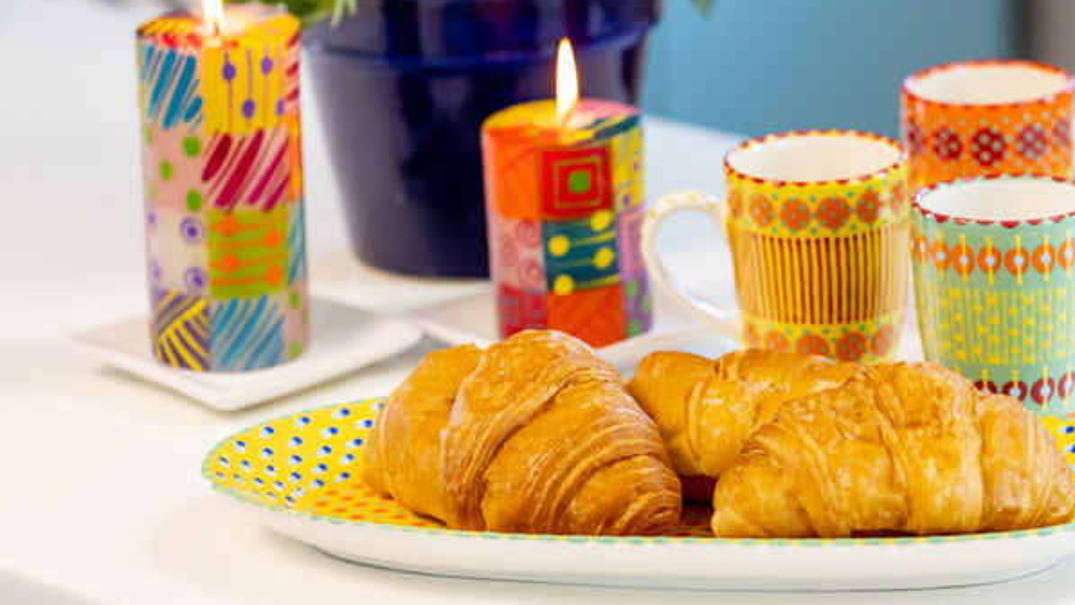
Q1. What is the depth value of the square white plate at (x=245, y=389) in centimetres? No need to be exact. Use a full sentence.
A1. In camera coordinates, the square white plate at (x=245, y=389) has a depth of 121 cm.

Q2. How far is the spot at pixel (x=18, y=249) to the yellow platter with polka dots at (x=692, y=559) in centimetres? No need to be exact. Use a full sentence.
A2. The Euclidean distance from the spot at pixel (x=18, y=249) to the yellow platter with polka dots at (x=692, y=559) measures 59 cm.

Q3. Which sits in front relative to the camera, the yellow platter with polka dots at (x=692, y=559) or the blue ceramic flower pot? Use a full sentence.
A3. Comparing the yellow platter with polka dots at (x=692, y=559) with the blue ceramic flower pot, the nearer to the camera is the yellow platter with polka dots.

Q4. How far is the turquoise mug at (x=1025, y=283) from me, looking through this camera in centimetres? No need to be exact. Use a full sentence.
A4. The z-distance from the camera to the turquoise mug at (x=1025, y=283) is 109 cm.

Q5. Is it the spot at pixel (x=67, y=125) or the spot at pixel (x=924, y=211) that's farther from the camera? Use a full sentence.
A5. In this photo, of the spot at pixel (x=67, y=125) and the spot at pixel (x=924, y=211), the more distant one is the spot at pixel (x=67, y=125).

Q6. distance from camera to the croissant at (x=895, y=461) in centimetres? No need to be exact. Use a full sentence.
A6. The distance between the lens and the croissant at (x=895, y=461) is 99 cm.

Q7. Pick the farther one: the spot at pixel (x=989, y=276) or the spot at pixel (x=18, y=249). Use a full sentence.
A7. Between the spot at pixel (x=18, y=249) and the spot at pixel (x=989, y=276), the one that lies farther from the camera is the spot at pixel (x=18, y=249).

